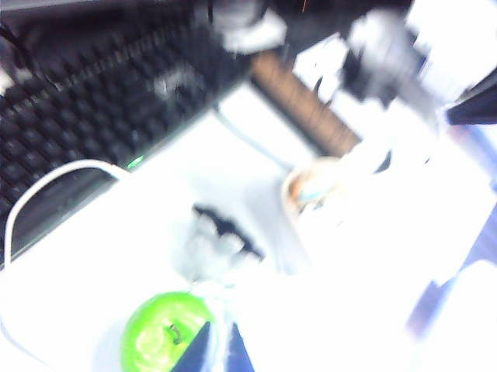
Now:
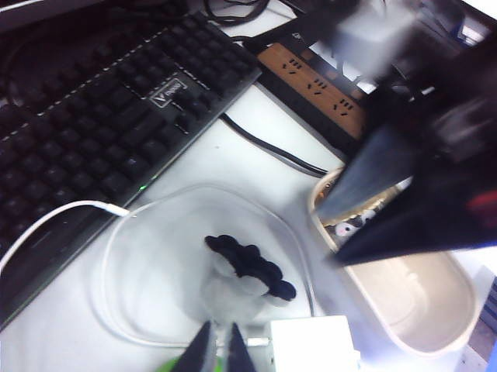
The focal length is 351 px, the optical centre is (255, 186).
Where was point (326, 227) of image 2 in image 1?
[296, 208]
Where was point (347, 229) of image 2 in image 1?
[313, 208]
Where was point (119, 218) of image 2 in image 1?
[117, 181]
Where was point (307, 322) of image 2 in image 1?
[271, 279]
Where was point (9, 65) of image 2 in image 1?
[34, 43]
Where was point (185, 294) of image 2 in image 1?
[170, 251]
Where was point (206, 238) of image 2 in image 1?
[194, 204]
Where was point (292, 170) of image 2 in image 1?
[268, 161]
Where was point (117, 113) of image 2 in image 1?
[125, 93]
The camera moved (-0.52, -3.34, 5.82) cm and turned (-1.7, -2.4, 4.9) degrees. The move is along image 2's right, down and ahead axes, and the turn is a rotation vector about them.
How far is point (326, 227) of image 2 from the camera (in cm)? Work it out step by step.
Same point in image 1: (296, 208)
Lens distortion: small
Without the rotation = (296, 208) rotated by (1.7, 2.4, -4.9) degrees = (312, 193)
Disparity in y = 193 − 227 = -34 px
Pixels from centre = 193 − 186 = 7 px
Depth = (focal length × move down − pixels from centre × move ahead) ÷ disparity = (351 × (-3.34) − 7 × 5.82) ÷ (-34) = (-1172.34 − 40.74) ÷ (-34) = -1213.08 ÷ (-34) = 35.7 cm
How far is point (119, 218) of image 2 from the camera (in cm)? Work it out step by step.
Same point in image 1: (117, 181)
Lens distortion: small
Without the rotation = (117, 181) rotated by (1.7, 2.4, -4.9) degrees = (133, 182)
Disparity in y = 182 − 218 = -36 px
Pixels from centre = 182 − 186 = -4 px
Depth = (focal length × move down − pixels from centre × move ahead) ÷ disparity = (351 × (-3.34) − (-4) × 5.82) ÷ (-36) = (-1172.34 − (-23.28)) ÷ (-36) = -1149.06 ÷ (-36) = 31.9 cm
